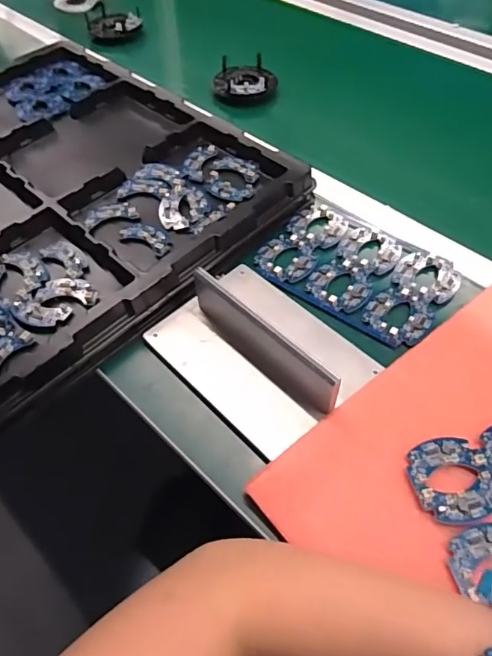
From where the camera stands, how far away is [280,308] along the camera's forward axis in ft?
1.60

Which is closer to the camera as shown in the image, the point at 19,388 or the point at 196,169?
the point at 19,388

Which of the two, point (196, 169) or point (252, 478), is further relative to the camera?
point (196, 169)

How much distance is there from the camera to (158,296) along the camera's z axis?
49.7 cm

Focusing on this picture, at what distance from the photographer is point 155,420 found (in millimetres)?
444

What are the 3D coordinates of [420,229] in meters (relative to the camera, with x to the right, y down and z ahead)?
(0.207, -0.117, 0.578)

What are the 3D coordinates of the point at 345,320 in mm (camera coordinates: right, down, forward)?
(102, -7, 497)

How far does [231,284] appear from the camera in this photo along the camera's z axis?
507 mm

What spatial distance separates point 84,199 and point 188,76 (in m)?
1.05

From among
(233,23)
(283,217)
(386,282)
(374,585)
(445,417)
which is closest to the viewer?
(374,585)

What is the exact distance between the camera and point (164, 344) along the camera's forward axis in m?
0.48

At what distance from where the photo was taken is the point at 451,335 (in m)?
0.47

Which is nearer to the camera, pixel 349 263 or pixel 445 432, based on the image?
pixel 445 432

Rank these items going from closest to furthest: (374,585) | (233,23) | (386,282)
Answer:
(374,585)
(386,282)
(233,23)

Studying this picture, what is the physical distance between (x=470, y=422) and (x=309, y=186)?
329mm

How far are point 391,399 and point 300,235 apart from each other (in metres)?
0.23

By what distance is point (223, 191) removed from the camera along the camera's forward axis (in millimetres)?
588

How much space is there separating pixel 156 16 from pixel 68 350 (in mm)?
1262

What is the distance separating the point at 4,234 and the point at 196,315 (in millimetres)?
236

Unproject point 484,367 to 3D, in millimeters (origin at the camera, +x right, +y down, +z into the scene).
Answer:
(221, 36, 450)

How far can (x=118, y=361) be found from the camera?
489 millimetres

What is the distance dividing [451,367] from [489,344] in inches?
2.01

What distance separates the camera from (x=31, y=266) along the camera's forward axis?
0.53 meters
